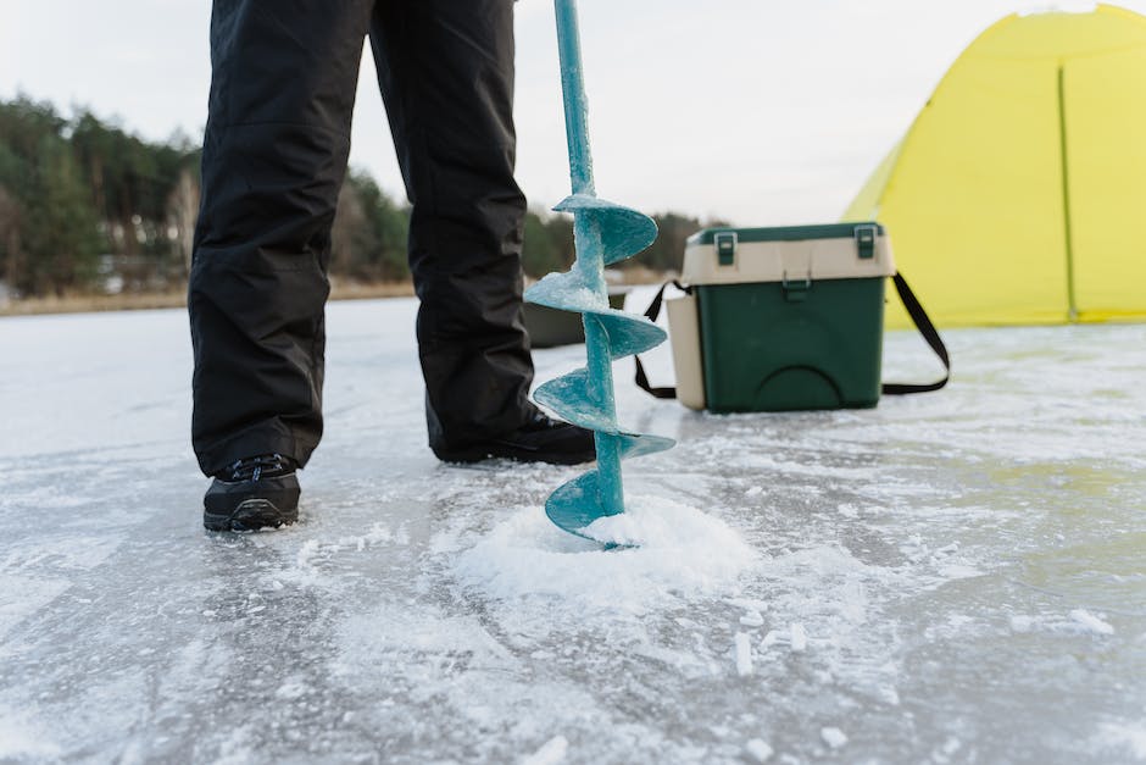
[request] Farther one, the cooler box or the black winter boot near (x=532, y=444)?
[reply] cooler box
[request] Farther one, the black shoulder strap near (x=886, y=388) or the auger blade near (x=613, y=226)?
[reply] black shoulder strap
[request] Farther one, the point at (x=262, y=341) or the boot sole near (x=513, y=456)?
[reply] boot sole near (x=513, y=456)
[request] Farther one, the point at (x=295, y=301) or the point at (x=463, y=286)?
[reply] point at (x=463, y=286)
[request] What depth would a depth sensor at the camera report for the point at (x=294, y=389)? (in feet) Leave out the unit.
[reply] 5.0
[request] In the actual world, the black winter boot near (x=532, y=444) is how far from the point at (x=294, y=389)? (in feet) Leave out the unit.
[reply] 1.4
